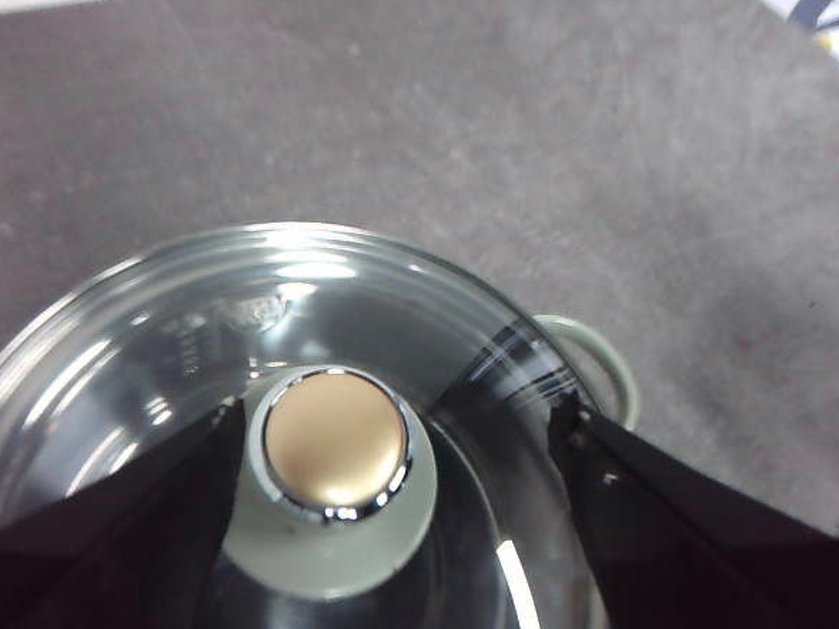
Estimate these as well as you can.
Give the along-axis distance from the fingertip plane to the lid near (248, 314). Use mm. -> 141 millimetres
Work out how far left or right the lid near (248, 314) is from the claw. Use mm. -> 65 millimetres left
